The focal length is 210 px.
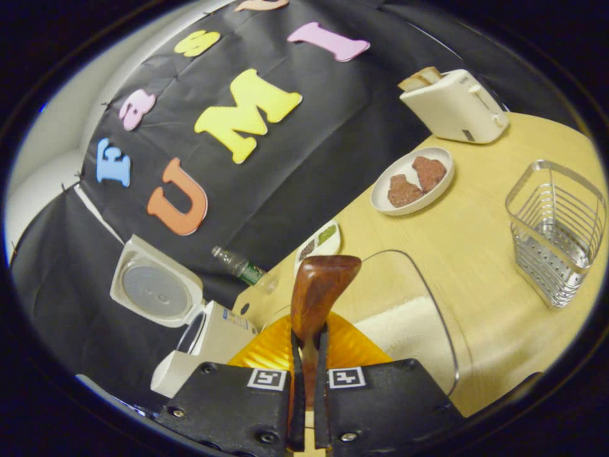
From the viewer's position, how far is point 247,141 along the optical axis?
64.2 cm

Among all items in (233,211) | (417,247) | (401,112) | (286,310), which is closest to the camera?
(417,247)

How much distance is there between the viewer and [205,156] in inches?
26.37

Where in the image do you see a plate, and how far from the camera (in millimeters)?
(413, 181), 402 millimeters

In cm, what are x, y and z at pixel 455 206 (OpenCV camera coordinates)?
(24.3, -4.2, 26.0)

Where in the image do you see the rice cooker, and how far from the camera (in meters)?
[200,352], 0.223 meters

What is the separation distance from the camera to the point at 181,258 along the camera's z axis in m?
0.859

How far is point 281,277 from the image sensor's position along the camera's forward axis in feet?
2.005

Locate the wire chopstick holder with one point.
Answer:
[555, 231]

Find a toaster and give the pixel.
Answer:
(454, 105)

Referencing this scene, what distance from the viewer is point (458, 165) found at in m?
0.303

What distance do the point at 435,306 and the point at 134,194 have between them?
1183mm

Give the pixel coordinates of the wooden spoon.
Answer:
(318,295)

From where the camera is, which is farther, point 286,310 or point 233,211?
point 233,211

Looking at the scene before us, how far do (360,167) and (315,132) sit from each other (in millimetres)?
204

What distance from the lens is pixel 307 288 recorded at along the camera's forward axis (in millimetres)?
92

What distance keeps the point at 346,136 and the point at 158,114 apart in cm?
80.7

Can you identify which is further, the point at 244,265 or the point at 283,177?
the point at 283,177

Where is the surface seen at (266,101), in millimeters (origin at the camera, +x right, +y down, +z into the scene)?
(-130, -501, 570)

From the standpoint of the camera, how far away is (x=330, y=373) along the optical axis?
62 mm

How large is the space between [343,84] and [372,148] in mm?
279

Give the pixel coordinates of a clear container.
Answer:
(403,317)

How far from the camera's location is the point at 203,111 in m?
0.589
